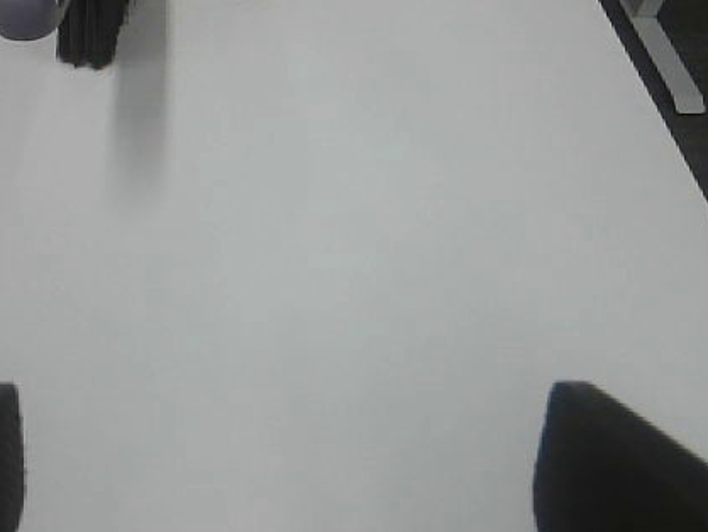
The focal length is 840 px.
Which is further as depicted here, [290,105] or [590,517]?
[290,105]

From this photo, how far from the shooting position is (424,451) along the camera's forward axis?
1.249 feet

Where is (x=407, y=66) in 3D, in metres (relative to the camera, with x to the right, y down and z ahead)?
(0.034, -0.129, 0.546)

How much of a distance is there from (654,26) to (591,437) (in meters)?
1.927

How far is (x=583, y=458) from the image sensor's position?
11.0 cm

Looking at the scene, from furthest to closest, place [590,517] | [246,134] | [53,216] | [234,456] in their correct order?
1. [246,134]
2. [53,216]
3. [234,456]
4. [590,517]

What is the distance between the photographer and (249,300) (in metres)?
0.416

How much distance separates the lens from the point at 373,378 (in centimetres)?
39.9

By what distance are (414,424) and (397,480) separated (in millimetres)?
28

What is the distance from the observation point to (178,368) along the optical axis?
38.7cm

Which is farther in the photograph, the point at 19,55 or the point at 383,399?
the point at 19,55

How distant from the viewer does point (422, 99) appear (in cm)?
52.9

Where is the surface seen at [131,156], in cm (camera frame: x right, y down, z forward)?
(-12.4, -6.1, 46.3)

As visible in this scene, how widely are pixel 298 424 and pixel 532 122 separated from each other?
256mm

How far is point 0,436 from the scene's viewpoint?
4.19 inches

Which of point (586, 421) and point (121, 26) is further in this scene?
point (121, 26)

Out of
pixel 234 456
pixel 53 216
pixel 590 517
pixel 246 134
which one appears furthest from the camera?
pixel 246 134

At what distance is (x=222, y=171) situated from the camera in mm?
466

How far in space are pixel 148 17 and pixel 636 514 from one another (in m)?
0.508

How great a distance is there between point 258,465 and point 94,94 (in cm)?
25.2

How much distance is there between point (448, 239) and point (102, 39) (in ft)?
0.789

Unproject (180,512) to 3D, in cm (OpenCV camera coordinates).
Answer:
(-7.1, 10.0, 34.7)

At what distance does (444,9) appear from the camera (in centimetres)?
59.1
